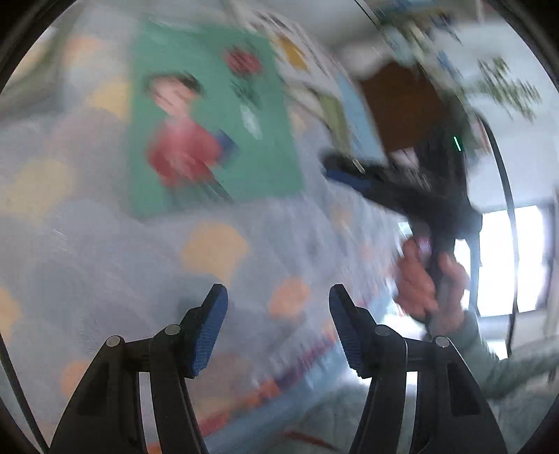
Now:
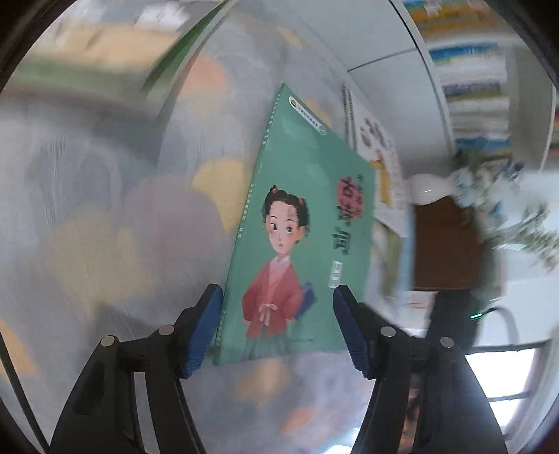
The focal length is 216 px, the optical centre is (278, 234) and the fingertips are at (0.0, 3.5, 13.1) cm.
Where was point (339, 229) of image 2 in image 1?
[240, 88]
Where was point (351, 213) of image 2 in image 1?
[251, 75]
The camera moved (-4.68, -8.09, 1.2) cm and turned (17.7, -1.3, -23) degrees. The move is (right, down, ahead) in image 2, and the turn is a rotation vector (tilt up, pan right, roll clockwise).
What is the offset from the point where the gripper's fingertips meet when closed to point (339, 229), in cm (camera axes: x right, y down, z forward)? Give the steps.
Match in image 1: (240, 88)
Lens distortion: too large to triangulate
Depth ≈ 20.7 cm
Right of the camera ≈ 6.0 cm
Down from the camera ≈ -0.4 cm
From the fingertips = (right, down, depth) - fingertips = (6.0, -0.4, 20.7) - (0.0, 3.5, 13.1) = (6.0, -3.9, 7.6) cm
Between the fingers? no
